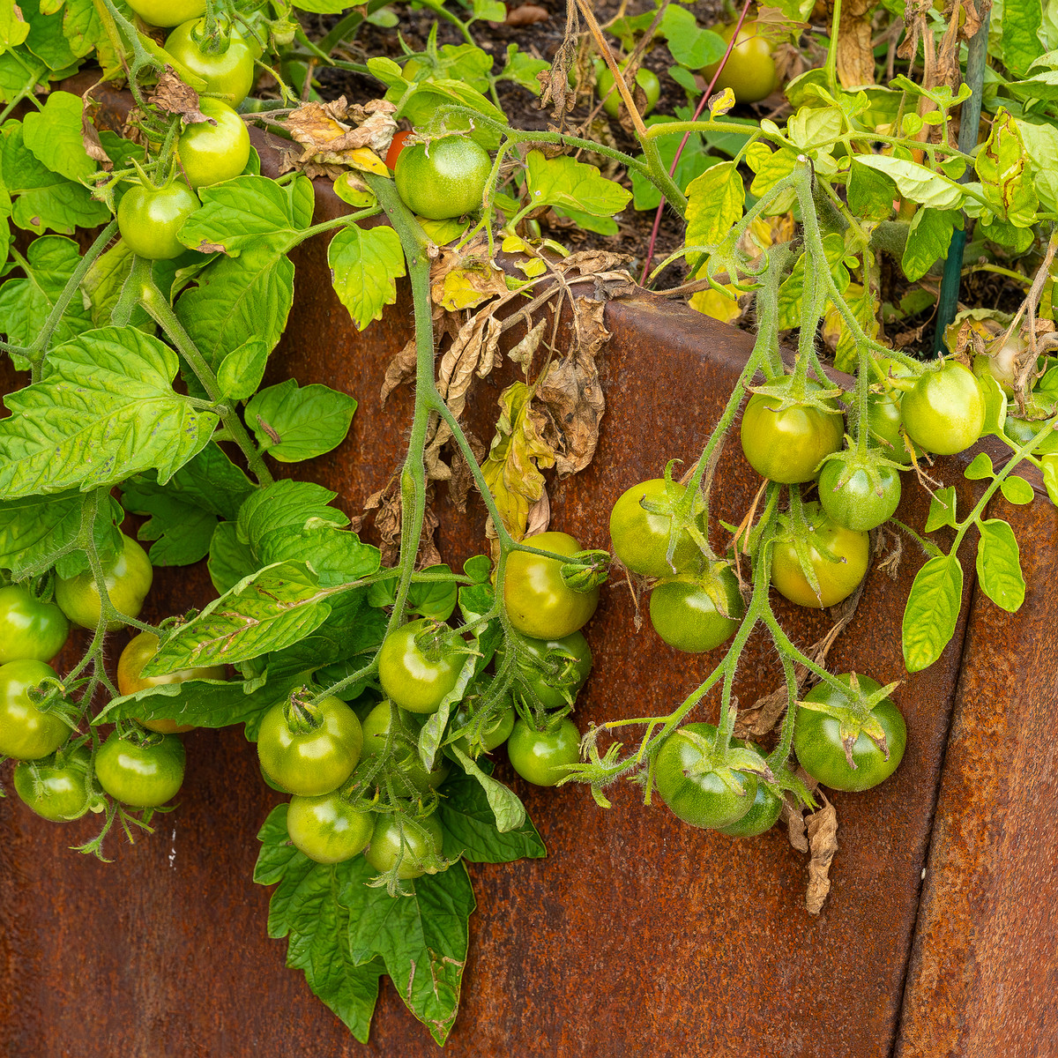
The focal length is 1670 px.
Operator: closer to camera: the green tomato near <831, 749> or the unripe tomato near <142, 683>?
Robot: the green tomato
Operator: How far is the green tomato near <831, 749> located from the curled dry leaf near <821, 855>? Roughly is fine.
Robot: approximately 6 centimetres
Operator: What's the spatial distance between the spot at <128, 295> and the leaf with brown spot near <517, 458>? Roughly is fine.
Robot: approximately 18 centimetres
Operator: how far is the tomato calyx near <855, 714> from the unripe tomato near <142, 683> in real life
Roughly is fine.
Robot: approximately 31 centimetres
Operator: What distance is the curled dry leaf near <821, 855> from the camera at? Roughly is fine.
Robot: approximately 62 centimetres
Operator: How far into the scene is the spot at <689, 379>, counting from the camera? Roughly is fine.
Robot: approximately 64 centimetres
Operator: Which has the lower depth value, the tomato calyx near <855, 714> or the leaf with brown spot near <517, 458>?
Robot: the tomato calyx
